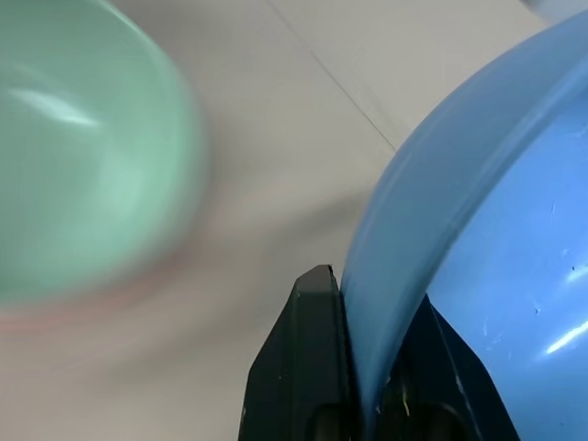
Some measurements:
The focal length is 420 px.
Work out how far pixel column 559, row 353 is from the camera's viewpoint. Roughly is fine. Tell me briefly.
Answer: The scene depth at pixel column 559, row 353 is 141 mm.
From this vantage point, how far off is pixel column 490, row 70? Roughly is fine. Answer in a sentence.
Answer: The z-distance from the camera to pixel column 490, row 70 is 74 mm.
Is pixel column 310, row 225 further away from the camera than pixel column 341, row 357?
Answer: yes
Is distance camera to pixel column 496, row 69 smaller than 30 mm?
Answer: no
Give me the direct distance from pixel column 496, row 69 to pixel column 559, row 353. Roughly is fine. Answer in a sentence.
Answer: distance from pixel column 496, row 69 to pixel column 559, row 353 is roughly 116 mm
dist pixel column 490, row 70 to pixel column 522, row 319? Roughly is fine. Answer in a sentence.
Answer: In the real scene, pixel column 490, row 70 and pixel column 522, row 319 are separated by 94 mm, point to point.
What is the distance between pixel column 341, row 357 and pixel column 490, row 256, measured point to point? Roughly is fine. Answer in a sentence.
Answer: The direct distance between pixel column 341, row 357 and pixel column 490, row 256 works out to 79 mm.
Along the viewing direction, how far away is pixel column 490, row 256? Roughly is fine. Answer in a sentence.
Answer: In this image, the depth of pixel column 490, row 256 is roughly 122 mm.
